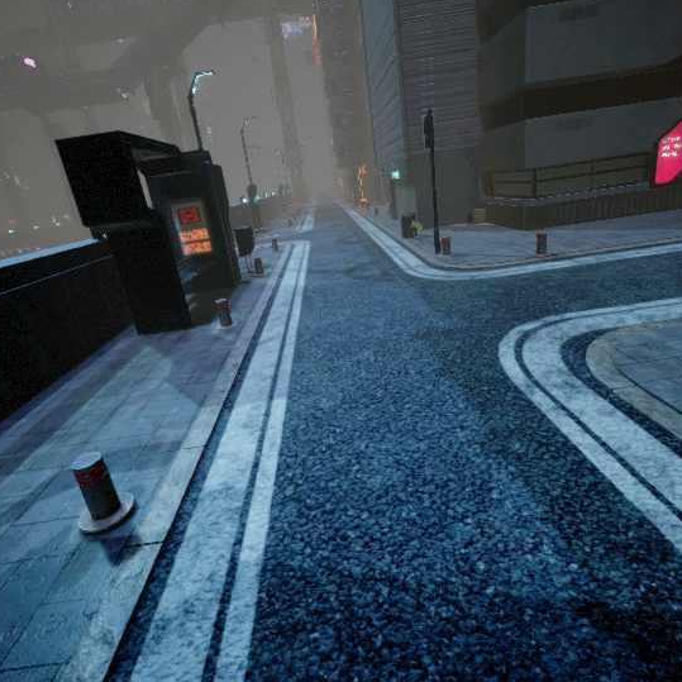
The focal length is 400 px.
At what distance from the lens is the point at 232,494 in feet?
12.3

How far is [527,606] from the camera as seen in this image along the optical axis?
254 centimetres

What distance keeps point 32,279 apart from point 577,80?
16.2 metres

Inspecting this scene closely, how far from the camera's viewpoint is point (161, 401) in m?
5.63

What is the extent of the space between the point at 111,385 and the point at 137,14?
76.0 m

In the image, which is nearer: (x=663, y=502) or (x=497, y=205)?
(x=663, y=502)

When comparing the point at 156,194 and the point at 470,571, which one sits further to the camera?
the point at 156,194

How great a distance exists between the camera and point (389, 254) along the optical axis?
1338 centimetres

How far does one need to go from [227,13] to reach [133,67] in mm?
13297

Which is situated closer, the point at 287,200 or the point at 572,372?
the point at 572,372

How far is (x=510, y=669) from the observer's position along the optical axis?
225 cm

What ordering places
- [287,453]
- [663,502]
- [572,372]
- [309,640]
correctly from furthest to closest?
[572,372] → [287,453] → [663,502] → [309,640]

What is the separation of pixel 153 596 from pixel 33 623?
2.60ft

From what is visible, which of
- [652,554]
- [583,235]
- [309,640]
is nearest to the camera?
[309,640]

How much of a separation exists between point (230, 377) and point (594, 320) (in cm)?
557

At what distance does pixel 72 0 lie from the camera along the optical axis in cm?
5651

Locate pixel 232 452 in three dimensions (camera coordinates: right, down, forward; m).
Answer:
(-1.16, 1.17, 4.34)

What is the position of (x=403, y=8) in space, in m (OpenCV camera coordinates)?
(2.31, -12.48, 14.53)

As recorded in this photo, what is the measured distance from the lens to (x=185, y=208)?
10950 millimetres

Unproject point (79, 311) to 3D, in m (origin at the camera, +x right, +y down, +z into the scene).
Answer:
(-5.05, -0.57, 7.67)

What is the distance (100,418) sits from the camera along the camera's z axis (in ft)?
17.8

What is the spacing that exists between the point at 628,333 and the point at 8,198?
86.8 m

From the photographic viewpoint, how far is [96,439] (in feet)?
16.1
